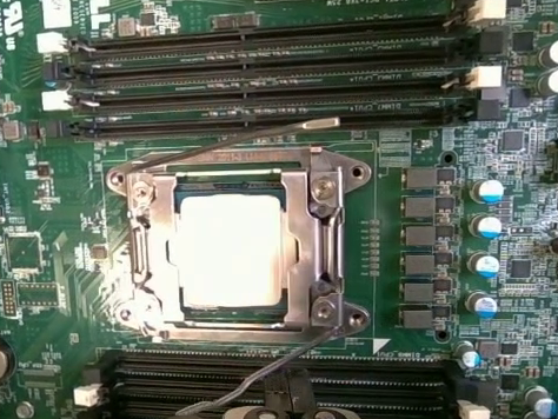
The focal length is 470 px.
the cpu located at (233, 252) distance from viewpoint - 17.3 cm
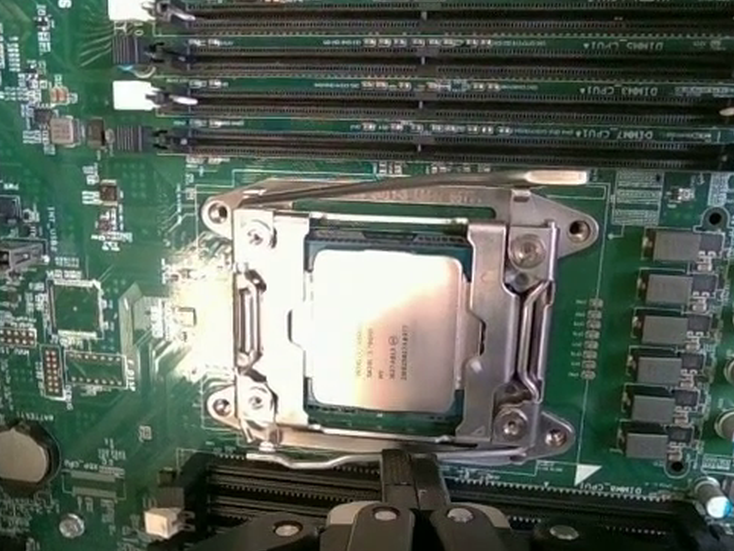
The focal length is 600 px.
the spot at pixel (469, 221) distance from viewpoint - 14.8 cm
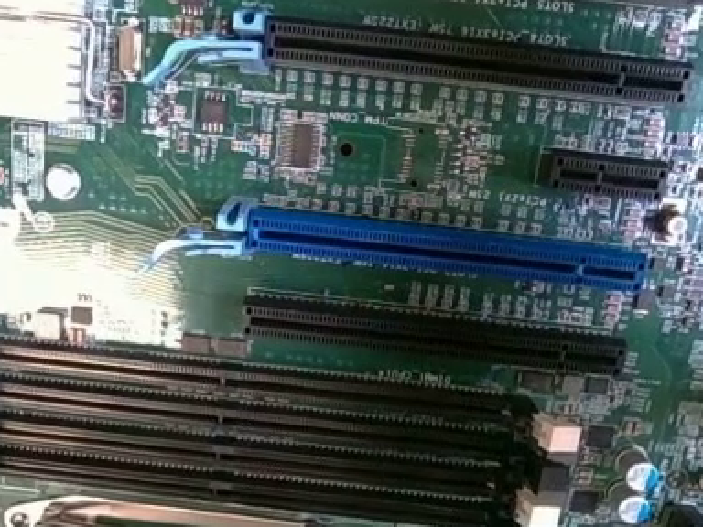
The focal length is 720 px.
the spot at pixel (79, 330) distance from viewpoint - 17.5 cm
